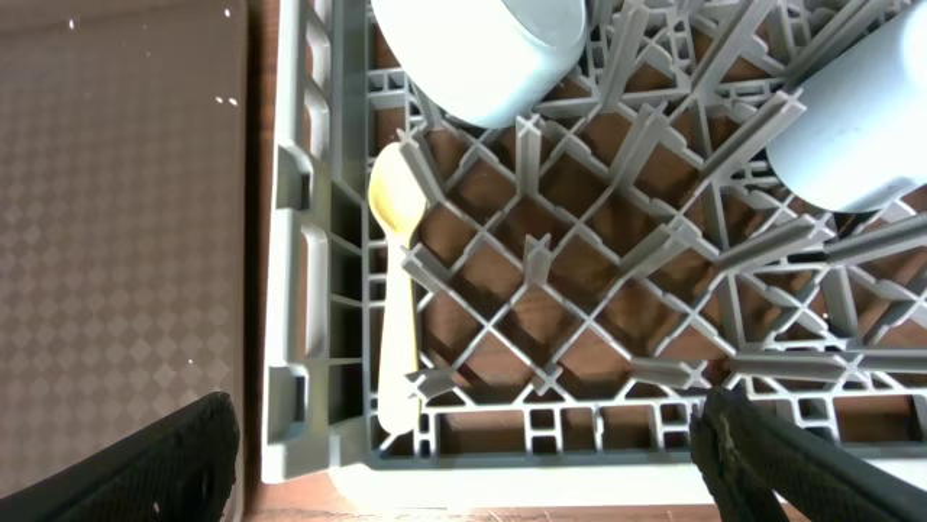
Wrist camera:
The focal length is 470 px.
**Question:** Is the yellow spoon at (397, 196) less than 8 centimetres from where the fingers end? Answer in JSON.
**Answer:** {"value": false}

